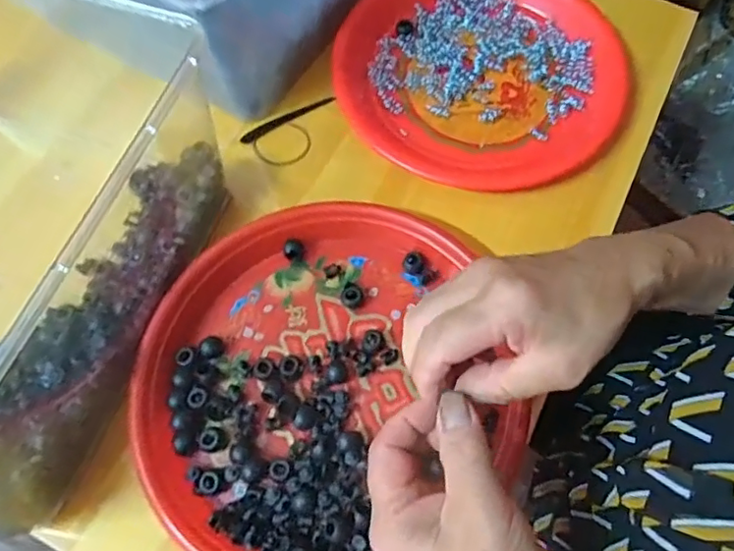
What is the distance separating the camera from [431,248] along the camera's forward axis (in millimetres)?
391

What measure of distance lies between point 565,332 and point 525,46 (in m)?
0.316

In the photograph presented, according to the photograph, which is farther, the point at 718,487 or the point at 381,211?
the point at 381,211

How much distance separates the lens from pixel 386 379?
0.374 metres

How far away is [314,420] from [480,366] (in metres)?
0.130

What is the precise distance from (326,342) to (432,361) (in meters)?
0.143

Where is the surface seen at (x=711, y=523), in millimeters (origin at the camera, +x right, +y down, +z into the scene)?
(135, 98, 213)

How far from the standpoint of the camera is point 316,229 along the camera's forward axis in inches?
15.89

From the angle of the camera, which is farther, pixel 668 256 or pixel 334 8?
pixel 334 8

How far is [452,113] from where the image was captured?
1.477ft

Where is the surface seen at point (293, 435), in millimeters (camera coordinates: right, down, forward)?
(-45, 100, 361)

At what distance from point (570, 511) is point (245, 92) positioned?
0.371 meters

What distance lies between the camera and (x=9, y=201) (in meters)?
0.441

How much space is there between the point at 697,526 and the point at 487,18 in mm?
424

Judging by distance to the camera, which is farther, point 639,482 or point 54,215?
point 54,215

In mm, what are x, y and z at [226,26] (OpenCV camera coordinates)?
(-100, -179, 411)

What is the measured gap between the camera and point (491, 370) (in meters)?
0.269

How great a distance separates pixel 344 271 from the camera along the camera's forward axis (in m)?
0.405

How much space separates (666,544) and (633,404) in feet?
0.503

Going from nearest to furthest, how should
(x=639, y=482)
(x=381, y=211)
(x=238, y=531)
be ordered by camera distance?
(x=639, y=482), (x=238, y=531), (x=381, y=211)

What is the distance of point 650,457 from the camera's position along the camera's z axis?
0.816ft

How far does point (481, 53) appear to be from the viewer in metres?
0.469

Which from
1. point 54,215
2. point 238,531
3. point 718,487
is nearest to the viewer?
point 718,487
